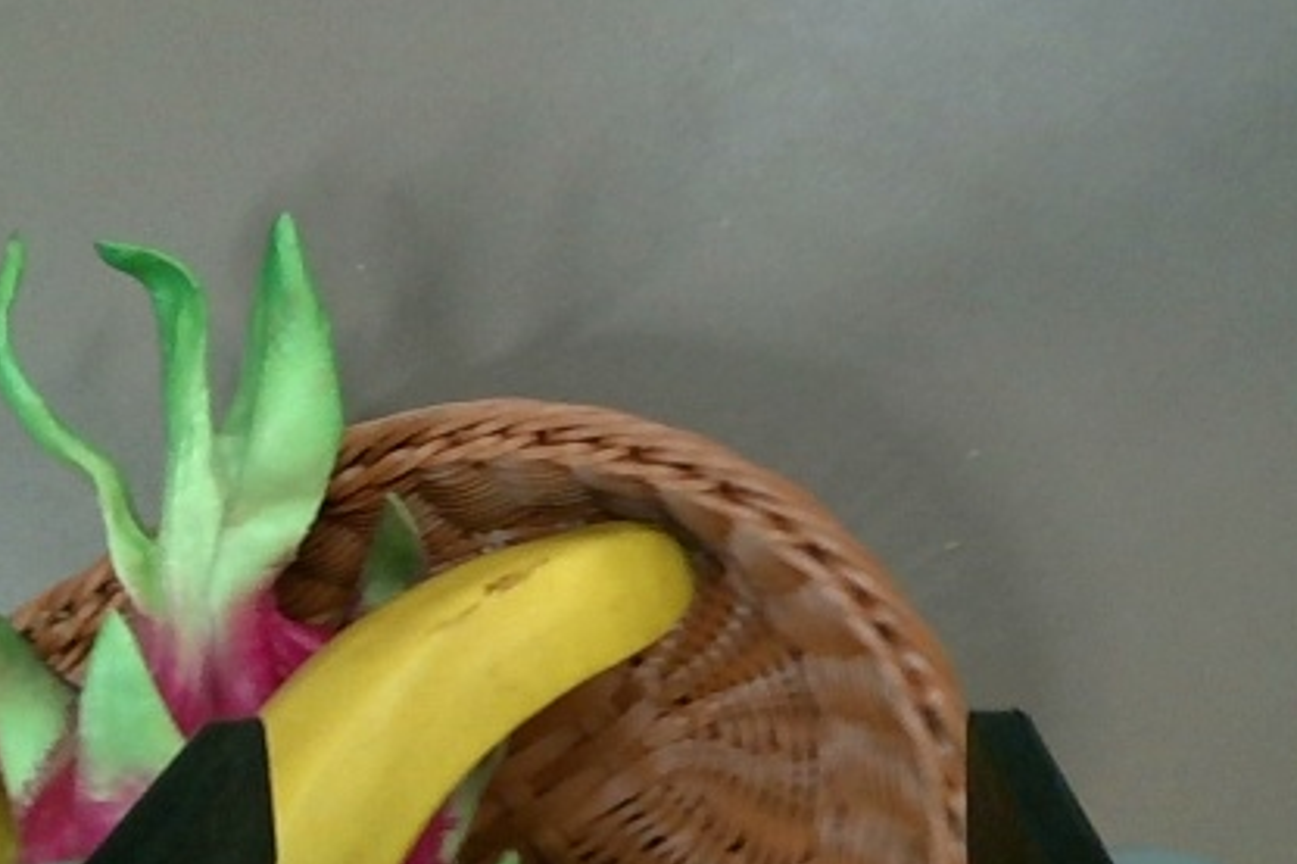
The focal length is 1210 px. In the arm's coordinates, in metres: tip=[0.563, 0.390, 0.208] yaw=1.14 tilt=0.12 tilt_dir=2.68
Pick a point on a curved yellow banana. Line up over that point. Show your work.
Curved yellow banana: pixel (431, 750)
Spot straight below the gripper: (651, 533)
Error right in the image ~ -0.043 m
Error up in the image ~ -0.032 m
Image right, in the arm's axes = (cos(yaw), sin(yaw)) = (cos(1.14), sin(1.14)) = (0.418, 0.909)
Image up, in the arm's axes = (-sin(yaw), cos(yaw)) = (-0.909, 0.418)
Move = error right * image right + error up * image up = -0.043 * (0.418, 0.909) + (-0.032) * (-0.909, 0.418) = (0.011, -0.052) m
Target = tip + move = (0.563, 0.390) + (0.011, -0.052) = (0.574, 0.338) m
Length of the move = sqrt(0.011**2 + (-0.052)**2) = 0.053 m
Lined up to begin with (within 0.02 m)? 0.053 >= 0.02, so no
